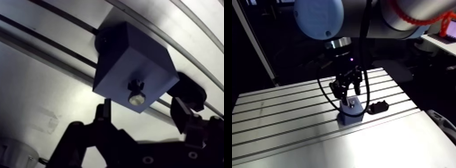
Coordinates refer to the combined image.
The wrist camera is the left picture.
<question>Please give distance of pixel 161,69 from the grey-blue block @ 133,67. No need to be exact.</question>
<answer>approximately 3 cm</answer>
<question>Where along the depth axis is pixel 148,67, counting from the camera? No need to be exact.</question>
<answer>approximately 18 cm</answer>
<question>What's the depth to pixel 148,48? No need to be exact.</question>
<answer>approximately 19 cm</answer>
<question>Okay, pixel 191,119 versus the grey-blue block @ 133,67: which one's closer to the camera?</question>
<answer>pixel 191,119</answer>
